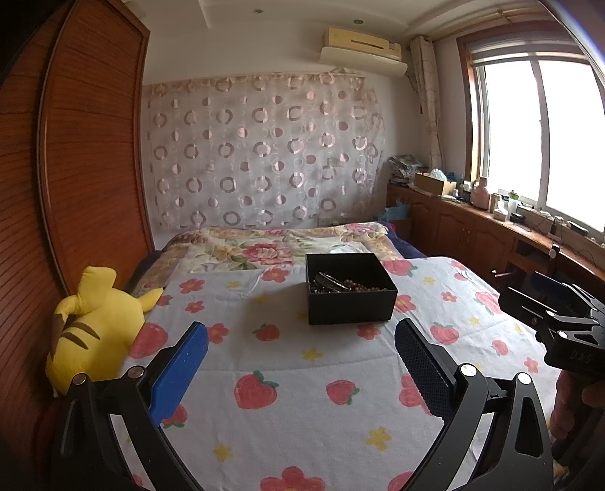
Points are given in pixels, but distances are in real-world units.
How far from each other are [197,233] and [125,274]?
53.7 centimetres

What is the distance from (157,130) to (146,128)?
0.397 ft

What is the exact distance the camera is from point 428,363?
0.073 meters

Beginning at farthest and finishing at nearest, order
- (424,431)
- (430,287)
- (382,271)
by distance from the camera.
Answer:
(430,287) > (382,271) > (424,431)

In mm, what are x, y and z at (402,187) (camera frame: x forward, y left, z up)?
(2010, -956, 661)

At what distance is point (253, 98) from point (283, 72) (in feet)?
1.253

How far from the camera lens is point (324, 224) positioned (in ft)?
7.578

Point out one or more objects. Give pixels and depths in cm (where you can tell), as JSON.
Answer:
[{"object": "floral quilt", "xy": [272, 245], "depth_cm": 130.4}, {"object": "wooden wardrobe", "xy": [75, 151]}, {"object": "black open box", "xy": [350, 298], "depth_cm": 30.8}, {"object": "wooden cabinet", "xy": [472, 226], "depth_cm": 125.0}, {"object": "yellow plush toy", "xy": [94, 332]}, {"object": "strawberry-print cloth", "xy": [287, 377], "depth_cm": 24.4}]

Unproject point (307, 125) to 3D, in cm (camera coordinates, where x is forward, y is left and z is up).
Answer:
(187.8, -4.4, 120.1)

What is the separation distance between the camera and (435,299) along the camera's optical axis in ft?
1.223

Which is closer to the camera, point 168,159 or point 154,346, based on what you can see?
point 154,346

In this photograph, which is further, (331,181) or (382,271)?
(331,181)

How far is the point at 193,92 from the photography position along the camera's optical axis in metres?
1.540

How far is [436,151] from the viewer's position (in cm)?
179.9

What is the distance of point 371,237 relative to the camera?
1.366 m

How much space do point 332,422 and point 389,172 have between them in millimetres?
2426

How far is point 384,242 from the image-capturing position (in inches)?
51.17

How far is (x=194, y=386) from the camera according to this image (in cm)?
22.1
